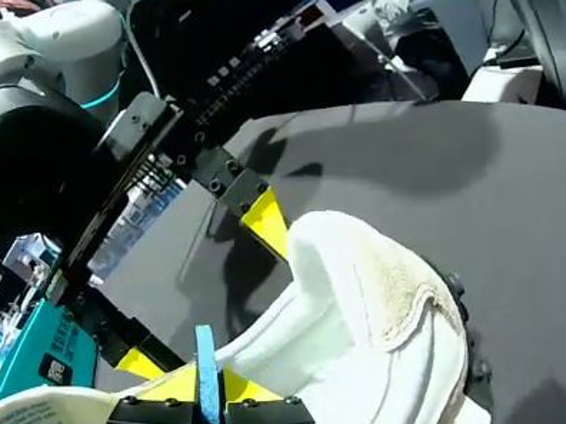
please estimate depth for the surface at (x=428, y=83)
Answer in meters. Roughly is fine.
1.46
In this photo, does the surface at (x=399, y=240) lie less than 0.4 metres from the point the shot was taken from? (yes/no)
Yes
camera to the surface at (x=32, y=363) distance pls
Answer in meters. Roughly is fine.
0.28
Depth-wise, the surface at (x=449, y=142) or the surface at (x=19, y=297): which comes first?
surface at (x=449, y=142)
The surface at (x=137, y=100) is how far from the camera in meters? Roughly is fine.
0.13
